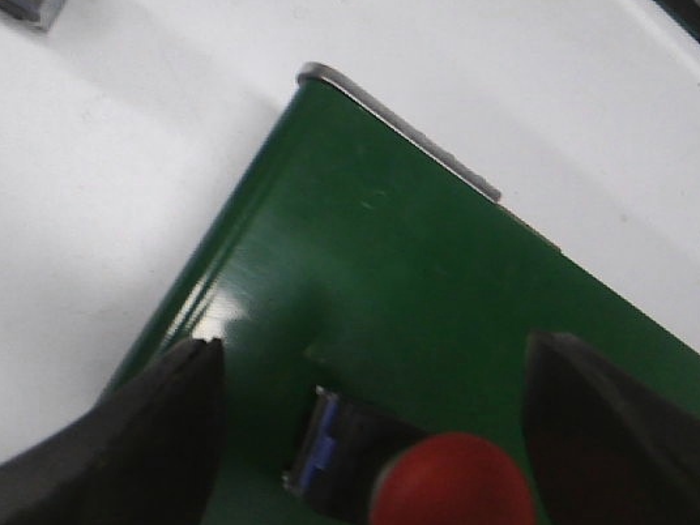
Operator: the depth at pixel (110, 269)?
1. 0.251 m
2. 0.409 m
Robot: 1
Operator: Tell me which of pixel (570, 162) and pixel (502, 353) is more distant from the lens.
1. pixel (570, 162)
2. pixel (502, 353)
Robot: 1
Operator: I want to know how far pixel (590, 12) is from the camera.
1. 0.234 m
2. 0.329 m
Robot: 2
